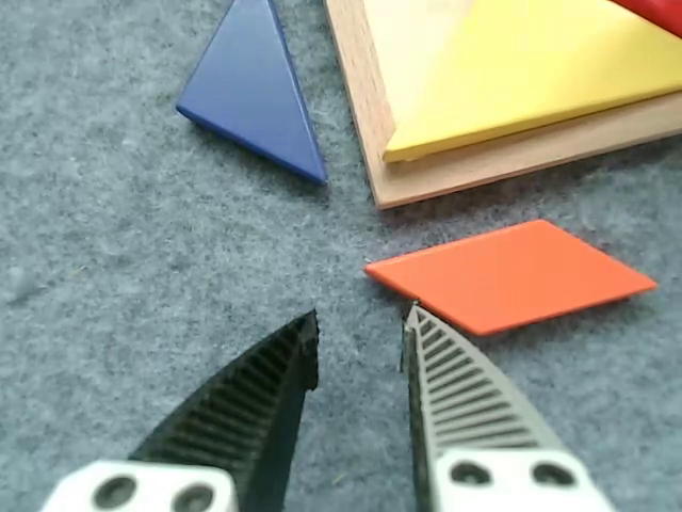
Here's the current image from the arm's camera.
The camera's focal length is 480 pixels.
Query: Compute the depth of point (581, 249) in camera coordinates. Answer in m. Tell me briefly.
Result: 0.124m from the camera.
Query: Find the depth of the orange parallelogram at (512, 275). Answer in m. Answer in a sentence.
Result: The depth is 0.123m.
Query: From the camera, how far is the dark blue triangle at (257, 90) (m)? Answer in a sentence.
Result: I'd estimate 0.130m.
Query: If I drew a straight line from the orange parallelogram at (512, 275) to the dark blue triangle at (257, 90), how long would it be (m)? Tell me briefly.
Result: Just about 0.083m.
Query: Find the depth of point (647, 377). Answer in m. Answer in a sentence.
Result: Its depth is about 0.129m.
